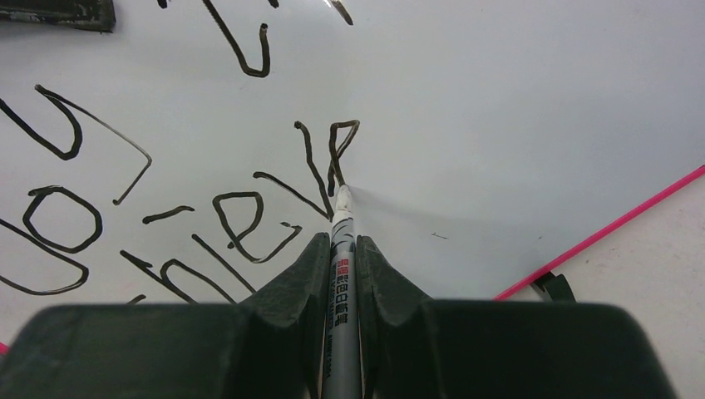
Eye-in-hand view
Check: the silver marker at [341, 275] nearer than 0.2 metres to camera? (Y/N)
Y
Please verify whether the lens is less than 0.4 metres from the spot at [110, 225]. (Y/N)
Y
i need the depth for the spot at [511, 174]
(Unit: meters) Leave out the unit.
0.199
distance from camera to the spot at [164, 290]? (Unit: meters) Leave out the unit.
0.201
